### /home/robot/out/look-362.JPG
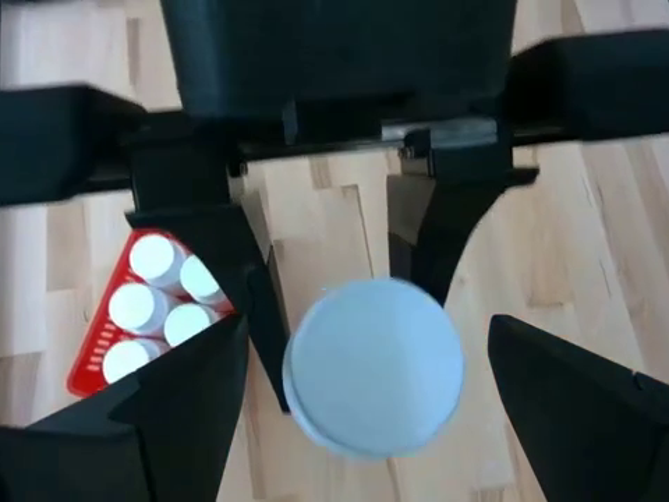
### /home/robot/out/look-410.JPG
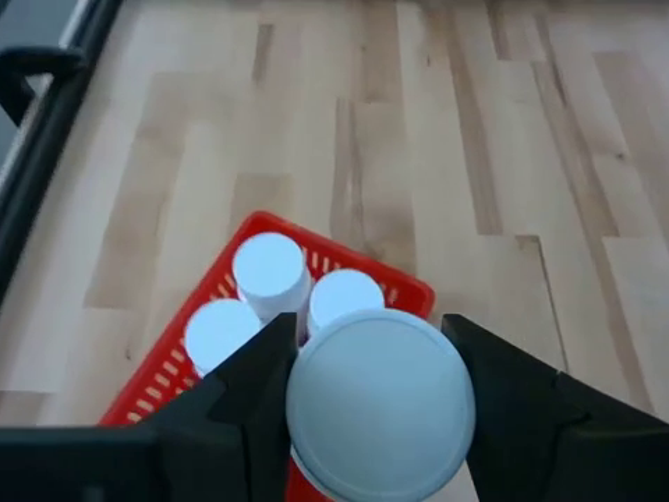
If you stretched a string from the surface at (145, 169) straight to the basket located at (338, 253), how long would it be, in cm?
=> 18.8
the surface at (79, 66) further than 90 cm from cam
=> no
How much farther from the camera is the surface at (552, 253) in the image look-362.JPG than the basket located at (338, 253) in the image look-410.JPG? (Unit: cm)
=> 17.5
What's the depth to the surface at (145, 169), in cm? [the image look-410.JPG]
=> 34.4
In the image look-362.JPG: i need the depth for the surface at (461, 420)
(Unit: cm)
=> 38.7
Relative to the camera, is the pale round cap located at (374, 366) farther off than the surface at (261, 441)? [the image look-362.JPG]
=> no
